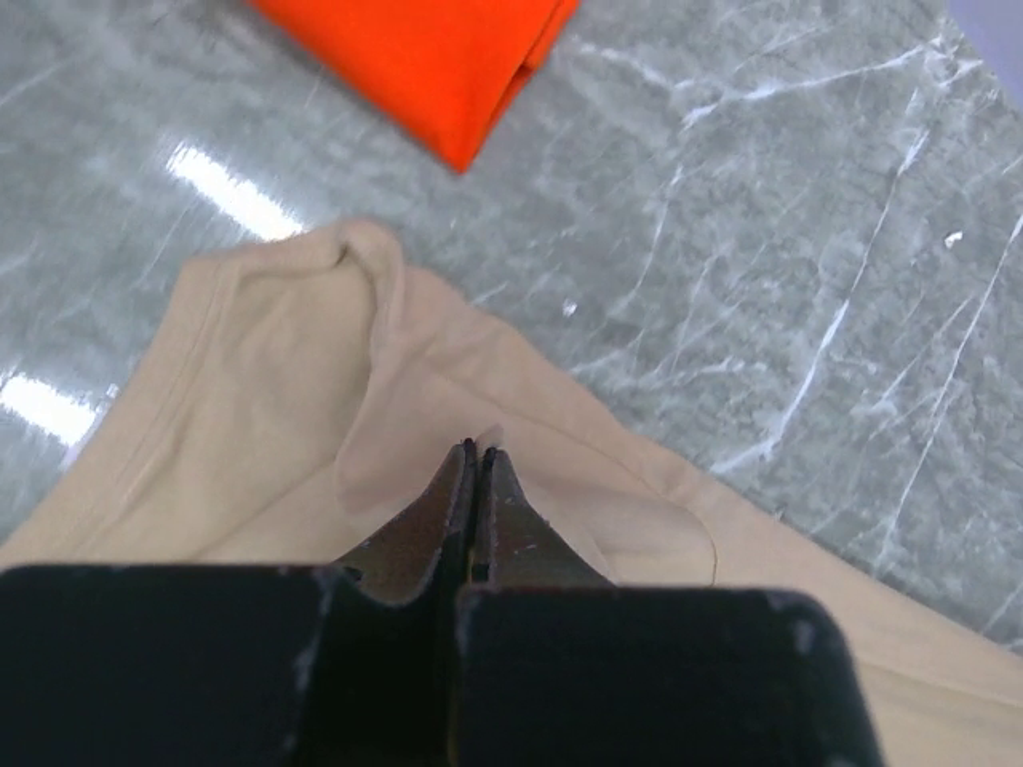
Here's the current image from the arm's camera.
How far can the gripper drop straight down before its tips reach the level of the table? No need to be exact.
around 6 inches
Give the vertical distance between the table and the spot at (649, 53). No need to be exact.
around 0 inches
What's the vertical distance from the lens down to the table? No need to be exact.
around 11 inches
